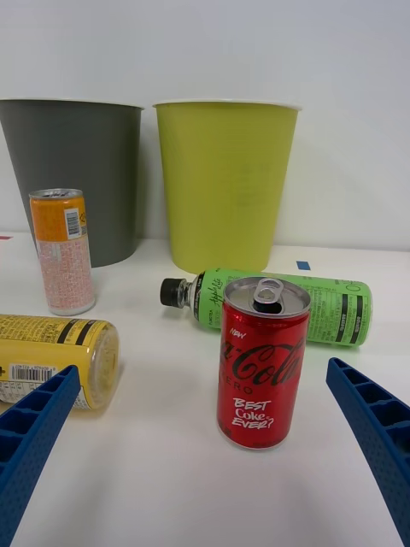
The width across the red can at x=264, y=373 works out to 50 mm.
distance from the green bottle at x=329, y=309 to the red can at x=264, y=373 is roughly 142 mm
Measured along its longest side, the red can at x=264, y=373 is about 111 mm.
